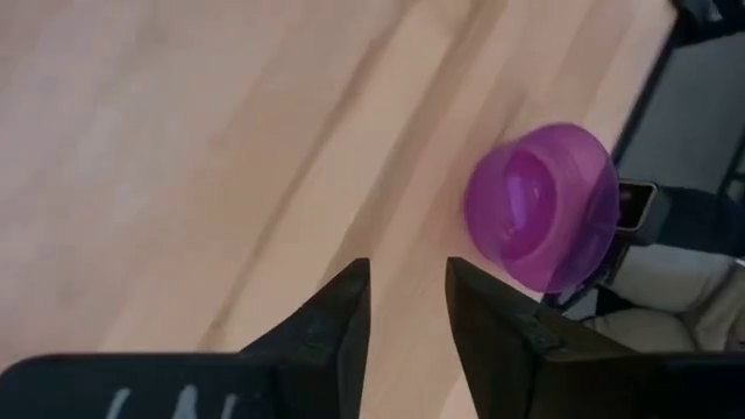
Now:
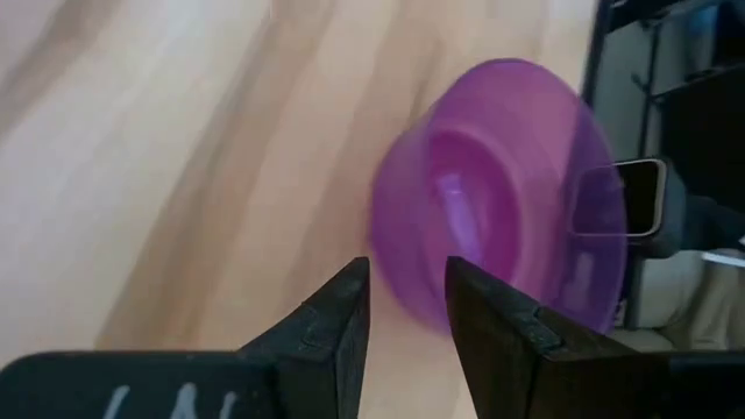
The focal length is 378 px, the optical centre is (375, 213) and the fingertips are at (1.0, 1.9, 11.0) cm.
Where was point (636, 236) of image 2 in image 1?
[625, 230]
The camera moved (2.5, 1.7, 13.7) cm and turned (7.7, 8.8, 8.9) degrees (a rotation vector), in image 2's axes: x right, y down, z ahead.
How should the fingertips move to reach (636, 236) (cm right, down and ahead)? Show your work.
In image 1: (625, 230)
Lens distortion: small
With the camera's turn undone = (625, 230) rotated by (-7.7, -8.8, -8.9) degrees = (554, 246)
Parallax in x = 554 - 636 = -82 px
Pixels from centre = 554 - 375 = 179 px
Depth = (focal length * move right - pixels from centre * move ahead) / parallax = (378 * 2.5 - 179 * 13.7) / (-82) = (945 - 2452.3) / (-82) = -1507.3 / (-82) = 18.4 cm
Right of the camera ≈ 12.9 cm
Down from the camera ≈ 1.2 cm
From the fingertips = (right, down, depth) - fingertips = (12.9, 1.2, 18.4) - (1.0, 1.9, 11.0) = (11.9, -0.7, 7.4) cm
Between the fingers? no
